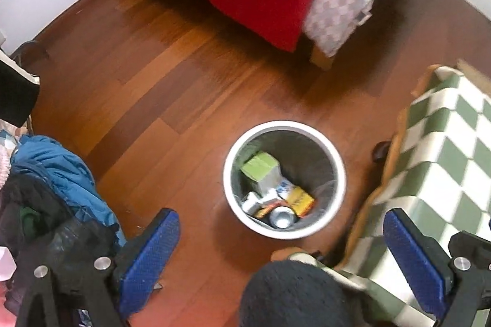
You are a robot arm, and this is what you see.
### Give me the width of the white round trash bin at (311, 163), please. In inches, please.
10.0 in

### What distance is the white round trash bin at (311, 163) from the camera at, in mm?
617 mm

